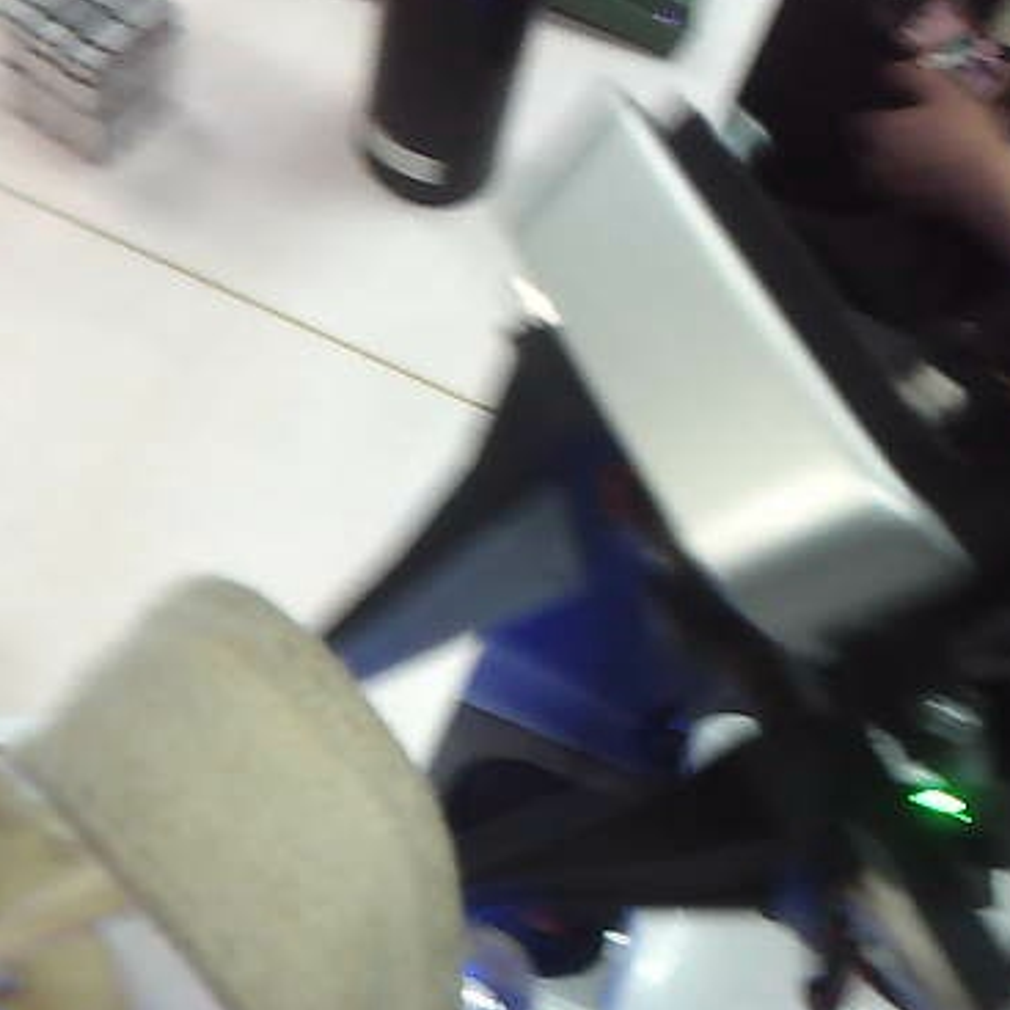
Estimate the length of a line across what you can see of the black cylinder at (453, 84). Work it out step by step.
Actual span ≈ 6.0 cm
Edge pixels: (379, 66), (507, 98)
Span in the image = √((507 - 379)² + (98 - 66)²) = 132 px
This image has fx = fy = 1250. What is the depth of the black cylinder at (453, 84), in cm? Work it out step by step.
Distance = focal length · actual span / span in the image = 1250 · 6.0 / 132 = 56.8 cm
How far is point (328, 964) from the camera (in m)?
0.09
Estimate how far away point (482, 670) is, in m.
0.54
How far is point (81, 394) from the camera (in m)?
0.54
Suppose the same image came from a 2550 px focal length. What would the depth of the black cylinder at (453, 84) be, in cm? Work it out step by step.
Distance = focal length · actual span / span in the image = 2550 · 6.0 / 132 = 115.9 cm
